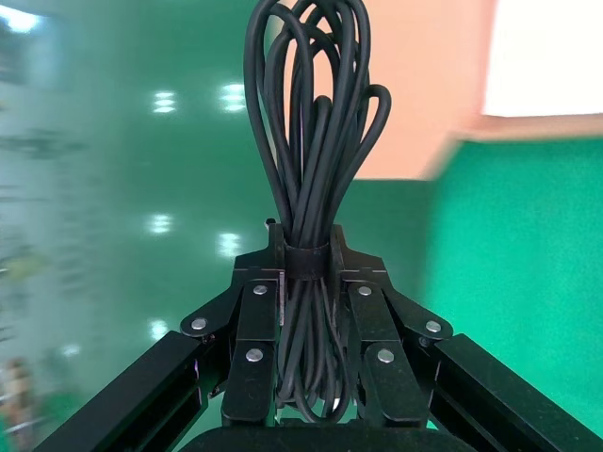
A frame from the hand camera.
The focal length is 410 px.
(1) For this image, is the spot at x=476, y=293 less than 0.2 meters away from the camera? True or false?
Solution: false
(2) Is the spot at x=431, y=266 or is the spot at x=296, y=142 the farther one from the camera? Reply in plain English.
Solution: That's the spot at x=431, y=266.
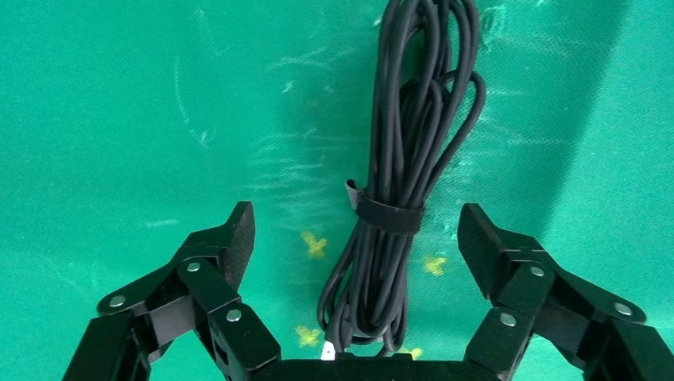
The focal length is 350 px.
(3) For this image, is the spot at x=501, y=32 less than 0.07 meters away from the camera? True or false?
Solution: false
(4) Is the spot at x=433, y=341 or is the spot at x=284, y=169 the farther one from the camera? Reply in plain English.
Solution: That's the spot at x=433, y=341.
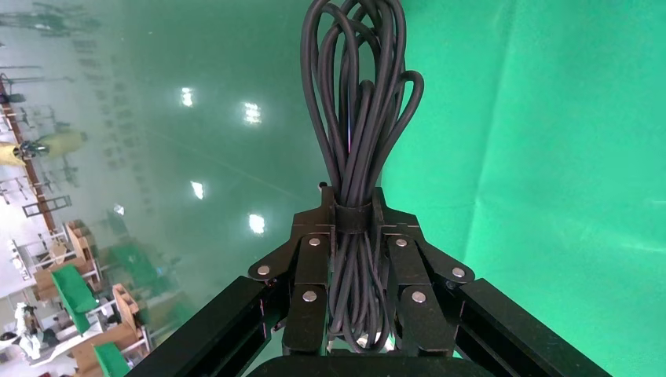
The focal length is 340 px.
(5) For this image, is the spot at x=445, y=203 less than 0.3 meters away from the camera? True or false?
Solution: false
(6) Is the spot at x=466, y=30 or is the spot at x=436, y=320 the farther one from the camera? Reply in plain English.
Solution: That's the spot at x=466, y=30.
